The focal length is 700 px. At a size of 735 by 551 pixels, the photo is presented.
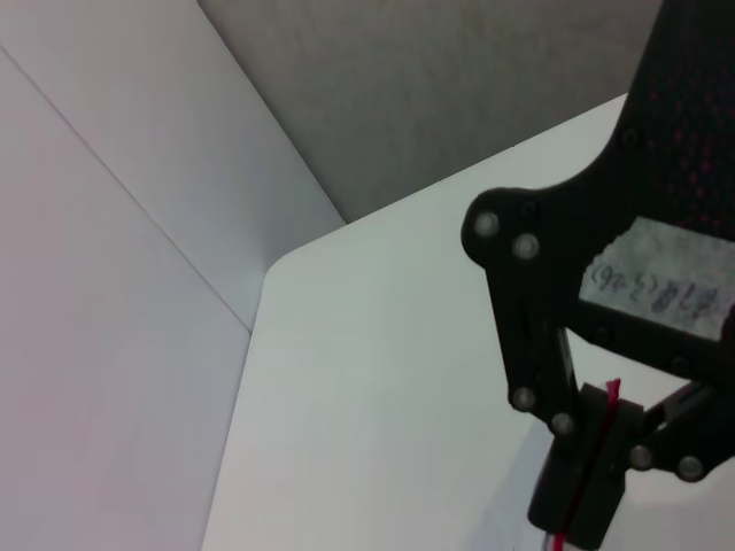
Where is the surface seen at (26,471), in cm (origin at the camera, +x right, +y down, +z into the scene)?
(-18.3, 10.6, 38.9)

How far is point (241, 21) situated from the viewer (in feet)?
2.40

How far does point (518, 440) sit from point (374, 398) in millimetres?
123

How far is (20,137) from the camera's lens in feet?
1.48

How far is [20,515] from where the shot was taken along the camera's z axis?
1.235 feet

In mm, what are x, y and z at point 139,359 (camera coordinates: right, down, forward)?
(-155, 57, 495)

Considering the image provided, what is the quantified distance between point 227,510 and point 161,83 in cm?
36.3

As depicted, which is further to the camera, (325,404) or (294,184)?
(294,184)

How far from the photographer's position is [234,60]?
0.77 meters

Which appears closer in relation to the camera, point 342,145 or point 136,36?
point 136,36

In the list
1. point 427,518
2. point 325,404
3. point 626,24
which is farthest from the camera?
point 626,24

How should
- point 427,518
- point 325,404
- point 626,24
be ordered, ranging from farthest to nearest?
point 626,24 > point 325,404 > point 427,518

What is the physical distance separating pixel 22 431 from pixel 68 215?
0.15m

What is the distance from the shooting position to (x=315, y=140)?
82.4 centimetres

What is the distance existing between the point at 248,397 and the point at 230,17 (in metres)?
0.40

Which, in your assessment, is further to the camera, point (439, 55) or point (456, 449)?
point (439, 55)

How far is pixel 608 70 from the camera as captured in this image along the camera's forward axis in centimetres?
75.6

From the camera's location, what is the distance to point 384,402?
49.4 cm

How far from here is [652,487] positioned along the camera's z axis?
1.148ft

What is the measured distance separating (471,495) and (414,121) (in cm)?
50.5

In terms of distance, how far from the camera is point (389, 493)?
43.4cm

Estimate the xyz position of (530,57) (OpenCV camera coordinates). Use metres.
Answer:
(0.180, -0.234, 0.747)

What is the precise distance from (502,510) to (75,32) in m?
0.45
